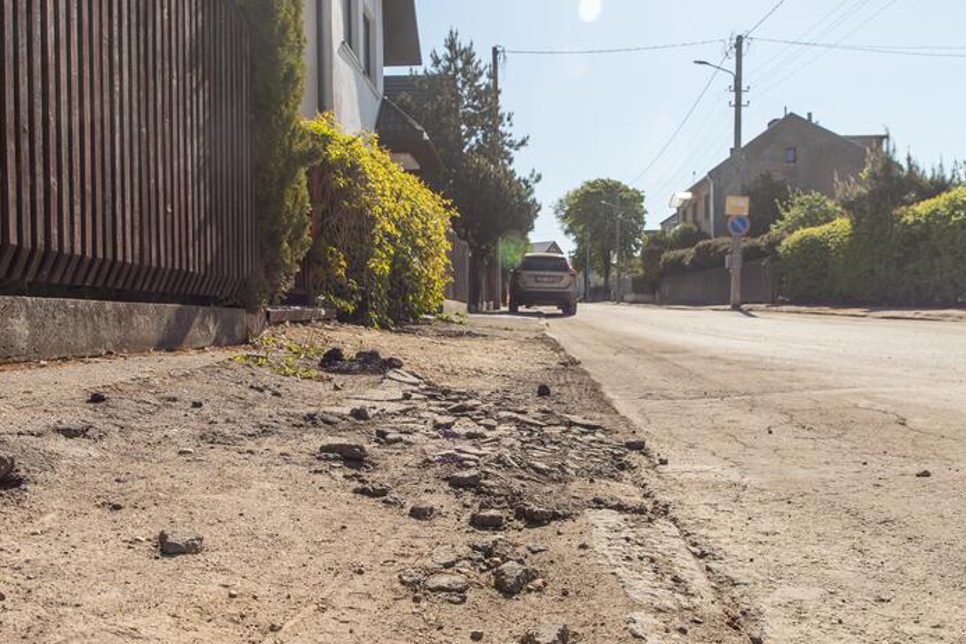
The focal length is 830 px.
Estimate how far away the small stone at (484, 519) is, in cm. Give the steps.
Edges: (469, 519), (505, 519)
True size ≈ 10.5 cm
Apparent size = 505 − 469 = 36 px
Distance = focal length × true size ÷ apparent size = 830 × 10.5 ÷ 36 = 242.1 cm
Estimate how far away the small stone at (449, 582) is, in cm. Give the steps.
Edges: (424, 582), (469, 583)
True size ≈ 10.3 cm
Apparent size = √((469 − 424)² + (583 − 582)²) = 45 px
Distance = focal length × true size ÷ apparent size = 830 × 10.3 ÷ 45 = 190.0 cm
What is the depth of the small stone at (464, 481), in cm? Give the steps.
Edges: (447, 482), (482, 477)
True size ≈ 11.6 cm
Apparent size = √((482 − 447)² + (482 − 477)²) = 35 px
Distance = focal length × true size ÷ apparent size = 830 × 11.6 ÷ 35 = 275.1 cm
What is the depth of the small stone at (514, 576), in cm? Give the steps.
Edges: (492, 575), (535, 575)
True size ≈ 10.1 cm
Apparent size = 535 − 492 = 43 px
Distance = focal length × true size ÷ apparent size = 830 × 10.1 ÷ 43 = 195.0 cm
